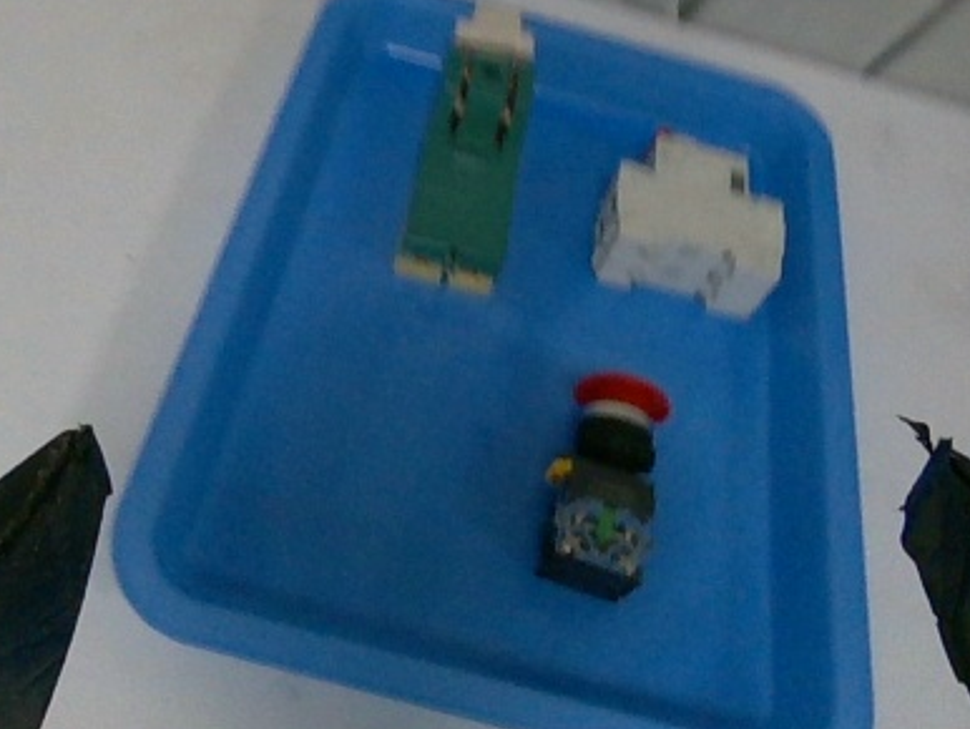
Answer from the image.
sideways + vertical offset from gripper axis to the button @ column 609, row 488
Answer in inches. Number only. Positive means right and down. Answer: [2.5, 7.4]
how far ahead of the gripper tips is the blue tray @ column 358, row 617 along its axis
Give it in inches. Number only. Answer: 6.2
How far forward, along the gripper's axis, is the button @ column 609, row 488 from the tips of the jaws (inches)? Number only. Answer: 7.3
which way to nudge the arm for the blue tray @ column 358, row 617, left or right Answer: left
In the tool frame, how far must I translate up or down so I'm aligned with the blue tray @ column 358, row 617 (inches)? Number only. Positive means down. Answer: 8.7
